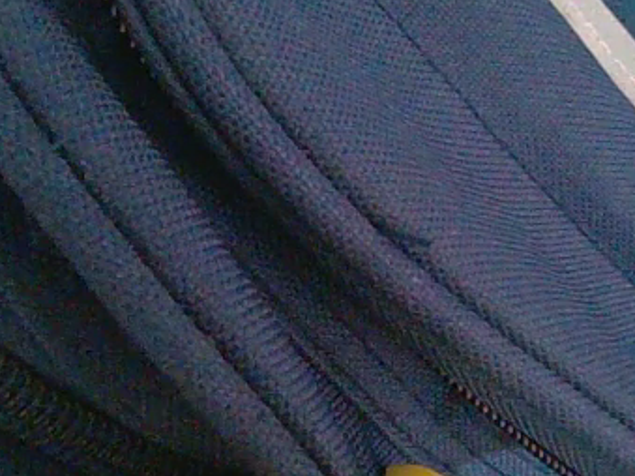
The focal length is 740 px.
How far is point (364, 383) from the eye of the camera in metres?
0.09

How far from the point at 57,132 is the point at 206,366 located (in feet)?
0.09

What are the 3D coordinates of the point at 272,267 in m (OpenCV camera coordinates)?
(-0.005, 0.003, 0.085)

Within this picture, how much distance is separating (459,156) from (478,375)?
0.03m

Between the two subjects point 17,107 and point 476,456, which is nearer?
point 17,107

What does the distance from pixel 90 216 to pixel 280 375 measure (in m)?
0.02

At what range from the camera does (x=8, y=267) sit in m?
0.08

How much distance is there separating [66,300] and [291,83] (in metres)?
0.03

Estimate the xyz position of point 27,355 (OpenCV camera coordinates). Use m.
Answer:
(-0.032, 0.013, 0.083)

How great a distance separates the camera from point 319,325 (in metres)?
0.09

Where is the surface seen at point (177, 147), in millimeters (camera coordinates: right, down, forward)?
(-15, -10, 80)

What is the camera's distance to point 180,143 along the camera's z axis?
80 millimetres

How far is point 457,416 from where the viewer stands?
0.10 meters

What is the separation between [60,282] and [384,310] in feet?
0.12

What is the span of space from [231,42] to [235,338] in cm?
3.0

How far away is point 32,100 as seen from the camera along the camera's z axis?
0.07 meters

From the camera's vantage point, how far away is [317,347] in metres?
0.09

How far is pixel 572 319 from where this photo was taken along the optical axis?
0.342 ft

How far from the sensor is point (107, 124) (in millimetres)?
70
